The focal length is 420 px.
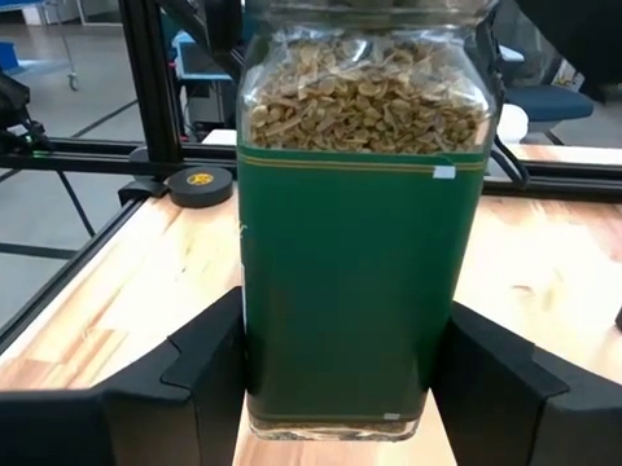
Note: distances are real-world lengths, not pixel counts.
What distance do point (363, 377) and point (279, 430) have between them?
2.5 cm

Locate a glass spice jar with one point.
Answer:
(362, 246)

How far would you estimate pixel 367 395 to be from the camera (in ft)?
0.296

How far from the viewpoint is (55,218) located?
2148mm

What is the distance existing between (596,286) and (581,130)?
339.6 centimetres

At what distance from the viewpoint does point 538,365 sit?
6.8cm

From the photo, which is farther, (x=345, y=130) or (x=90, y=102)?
(x=90, y=102)

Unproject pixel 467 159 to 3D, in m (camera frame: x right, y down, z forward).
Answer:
(0.025, -0.012, 0.069)

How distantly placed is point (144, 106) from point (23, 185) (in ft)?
8.156

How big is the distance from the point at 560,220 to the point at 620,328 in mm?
167

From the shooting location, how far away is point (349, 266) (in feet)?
0.251

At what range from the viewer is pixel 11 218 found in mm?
2145

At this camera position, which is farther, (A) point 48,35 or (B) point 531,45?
(A) point 48,35

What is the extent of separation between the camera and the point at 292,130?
0.221ft

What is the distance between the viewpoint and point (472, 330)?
0.269 feet

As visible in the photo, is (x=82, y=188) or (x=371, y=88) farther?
(x=82, y=188)

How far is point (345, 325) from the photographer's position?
8.2 cm

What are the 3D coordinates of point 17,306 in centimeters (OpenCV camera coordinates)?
(-113.2, 28.2, 157.0)
